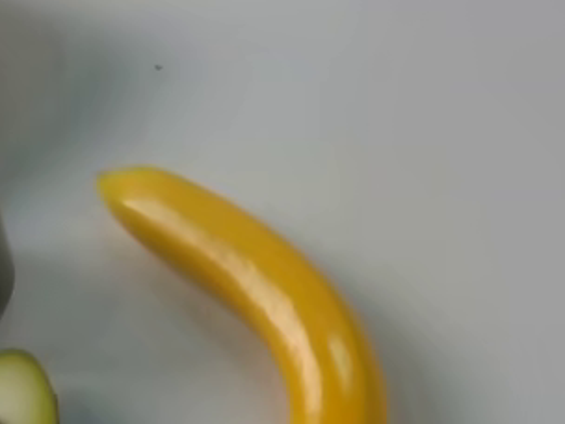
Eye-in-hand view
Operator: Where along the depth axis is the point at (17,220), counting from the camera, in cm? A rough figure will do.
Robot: Roughly 49 cm.
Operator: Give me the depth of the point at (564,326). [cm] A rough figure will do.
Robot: Roughly 46 cm.
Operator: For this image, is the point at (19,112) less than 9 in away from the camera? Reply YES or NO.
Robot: NO.
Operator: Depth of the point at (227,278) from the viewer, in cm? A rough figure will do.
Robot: Roughly 44 cm.
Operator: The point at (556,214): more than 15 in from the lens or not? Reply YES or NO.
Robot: YES.
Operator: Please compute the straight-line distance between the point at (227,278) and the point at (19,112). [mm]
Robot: Roughly 158 mm.
